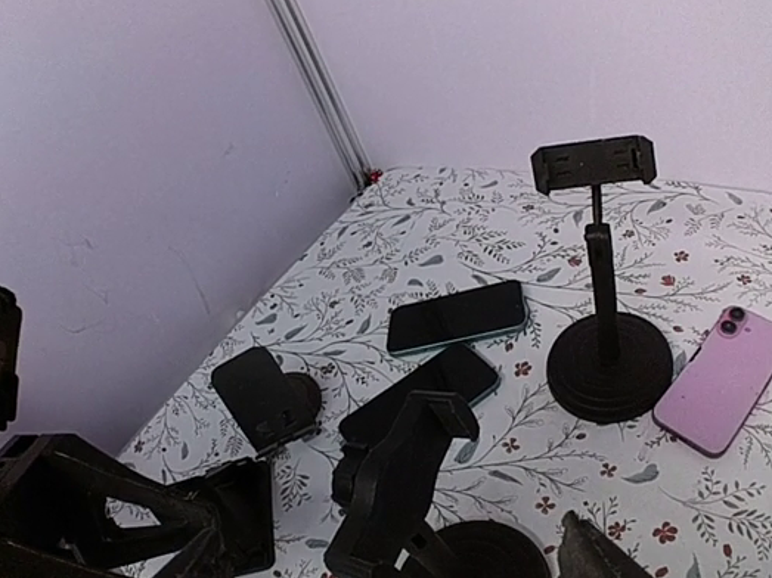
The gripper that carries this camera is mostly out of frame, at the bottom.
Tell me the gap between the fingertips and the black phone near 461,372.
[A] 76.6 cm [B] 36.9 cm [C] 17.7 cm [D] 159.3 cm
[B] 36.9 cm
camera to the phone stand near 611,359 distance pls
[A] 63.1 cm [B] 103.2 cm [C] 38.6 cm
[C] 38.6 cm
How far to the side of the end effector does the phone stand near 611,359 lie?
[A] left 18.5 cm [B] right 18.5 cm
[B] right 18.5 cm
